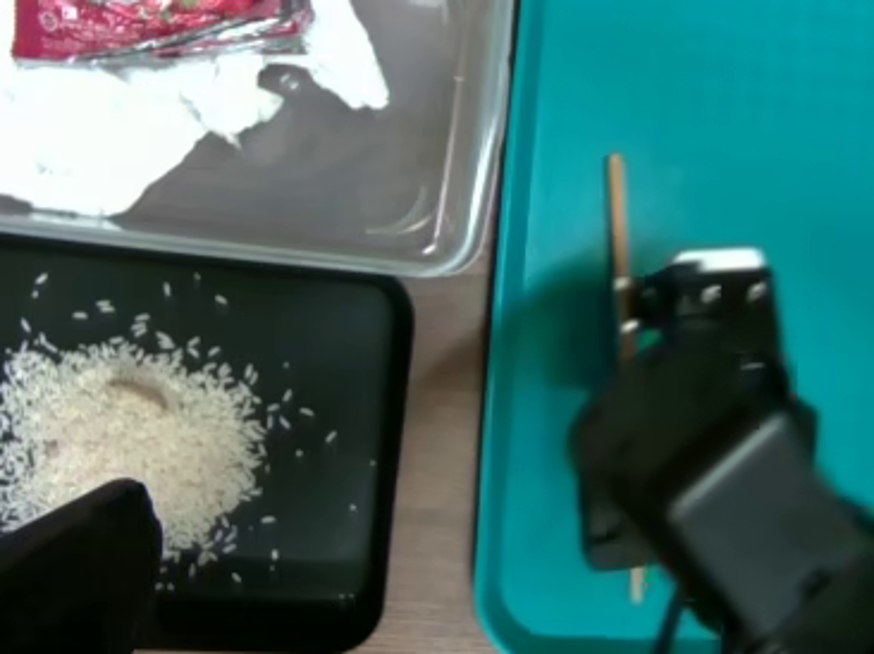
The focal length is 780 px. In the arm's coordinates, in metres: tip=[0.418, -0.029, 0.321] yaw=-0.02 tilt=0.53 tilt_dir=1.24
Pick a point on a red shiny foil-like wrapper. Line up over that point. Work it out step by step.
Red shiny foil-like wrapper: pixel (230, 8)
Going straight down, the gripper lands at: (423, 341)
Offset right in the picture ~ -0.094 m
Offset up in the picture ~ 0.159 m
Picture right, in the arm's axes = (cos(yaw), sin(yaw)) = (cos(-0.02), sin(-0.02)) = (1.000, -0.020)
Picture up, in the arm's axes = (-sin(yaw), cos(yaw)) = (0.020, 1.000)
Move = offset right * picture right + offset up * picture up = -0.094 * (1.000, -0.020) + 0.159 * (0.020, 1.000) = (-0.091, 0.161) m
Goal = tip + move = (0.418, -0.029) + (-0.091, 0.161) = (0.327, 0.132) m
Length of the move = sqrt((-0.091)**2 + 0.161**2) = 0.185 m
Lined up already (within 0.02 m)? 0.185 >= 0.02, so no
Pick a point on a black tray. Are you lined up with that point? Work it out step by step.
Black tray: pixel (309, 323)
Going straight down, the gripper lands at: (423, 341)
Offset right in the picture ~ -0.060 m
Offset up in the picture ~ 0.009 m
Picture right, in the arm's axes = (cos(yaw), sin(yaw)) = (cos(-0.02), sin(-0.02)) = (1.000, -0.020)
Picture up, in the arm's axes = (-sin(yaw), cos(yaw)) = (0.020, 1.000)
Move = offset right * picture right + offset up * picture up = -0.060 * (1.000, -0.020) + 0.009 * (0.020, 1.000) = (-0.060, 0.010) m
Goal = tip + move = (0.418, -0.029) + (-0.060, 0.010) = (0.358, -0.019) m
Length of the move = sqrt((-0.060)**2 + 0.010**2) = 0.061 m
Lined up (within 0.02 m)? 0.061 >= 0.02, so no
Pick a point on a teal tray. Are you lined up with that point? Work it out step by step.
Teal tray: pixel (786, 70)
Going straight down, the gripper lands at: (423, 341)
Offset right in the picture ~ 0.208 m
Offset up in the picture ~ 0.157 m
Picture right, in the arm's axes = (cos(yaw), sin(yaw)) = (cos(-0.02), sin(-0.02)) = (1.000, -0.020)
Picture up, in the arm's axes = (-sin(yaw), cos(yaw)) = (0.020, 1.000)
Move = offset right * picture right + offset up * picture up = 0.208 * (1.000, -0.020) + 0.157 * (0.020, 1.000) = (0.211, 0.153) m
Goal = tip + move = (0.418, -0.029) + (0.211, 0.153) = (0.629, 0.124) m
Length of the move = sqrt(0.211**2 + 0.153**2) = 0.261 m
Lined up (within 0.02 m)? 0.261 >= 0.02, so no
